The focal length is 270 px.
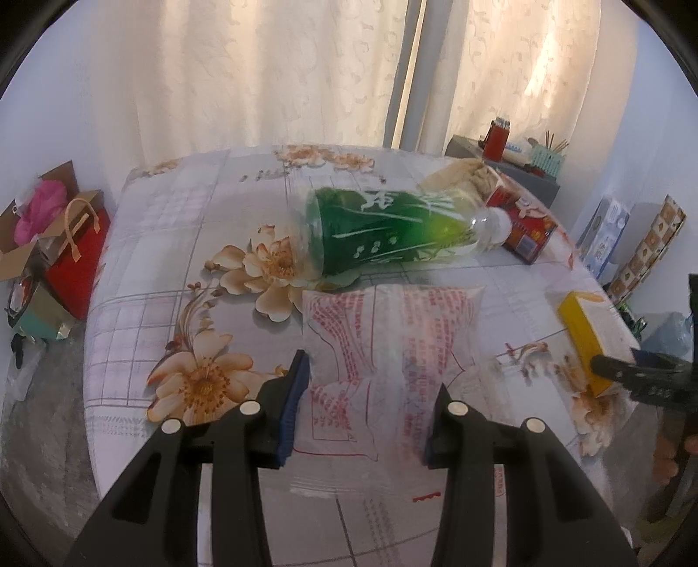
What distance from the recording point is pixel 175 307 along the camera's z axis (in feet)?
0.619

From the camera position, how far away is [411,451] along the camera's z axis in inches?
3.09

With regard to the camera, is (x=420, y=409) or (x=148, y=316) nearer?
(x=420, y=409)

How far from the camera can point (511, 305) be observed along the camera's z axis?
0.239 meters

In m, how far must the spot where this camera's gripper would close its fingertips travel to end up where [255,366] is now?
0.075

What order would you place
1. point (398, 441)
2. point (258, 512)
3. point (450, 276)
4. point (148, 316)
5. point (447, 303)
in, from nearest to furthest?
point (258, 512)
point (398, 441)
point (447, 303)
point (148, 316)
point (450, 276)

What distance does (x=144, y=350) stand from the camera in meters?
0.158

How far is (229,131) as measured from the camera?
840 mm

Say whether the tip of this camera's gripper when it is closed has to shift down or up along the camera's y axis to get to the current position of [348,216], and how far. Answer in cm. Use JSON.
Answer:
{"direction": "up", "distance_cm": 8.9}

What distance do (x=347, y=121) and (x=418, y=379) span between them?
109.2cm

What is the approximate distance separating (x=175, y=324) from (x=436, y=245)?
225 millimetres

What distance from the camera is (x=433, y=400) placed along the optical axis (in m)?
0.083

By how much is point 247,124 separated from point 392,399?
1102mm

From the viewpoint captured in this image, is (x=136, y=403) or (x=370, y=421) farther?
(x=136, y=403)

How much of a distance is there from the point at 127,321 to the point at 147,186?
11.39 inches

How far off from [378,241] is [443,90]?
1000mm

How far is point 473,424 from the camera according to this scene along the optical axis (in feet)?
0.221

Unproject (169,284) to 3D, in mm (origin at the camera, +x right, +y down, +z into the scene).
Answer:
(-162, -9, 203)

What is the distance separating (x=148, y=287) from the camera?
196 millimetres

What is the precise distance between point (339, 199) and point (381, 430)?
155 millimetres

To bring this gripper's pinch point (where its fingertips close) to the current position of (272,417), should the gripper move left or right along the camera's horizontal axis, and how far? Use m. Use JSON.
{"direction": "left", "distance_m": 0.024}

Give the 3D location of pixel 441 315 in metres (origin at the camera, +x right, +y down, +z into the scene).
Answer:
(0.037, 0.008, 0.102)

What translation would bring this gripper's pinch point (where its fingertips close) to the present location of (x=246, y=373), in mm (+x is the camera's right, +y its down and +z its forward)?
(-68, 18, 34)

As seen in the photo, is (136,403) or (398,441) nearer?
(398,441)

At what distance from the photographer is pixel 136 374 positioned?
144mm

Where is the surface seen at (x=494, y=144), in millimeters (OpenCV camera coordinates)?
(594, -609, 854)

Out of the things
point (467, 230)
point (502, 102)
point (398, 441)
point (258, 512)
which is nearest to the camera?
point (258, 512)
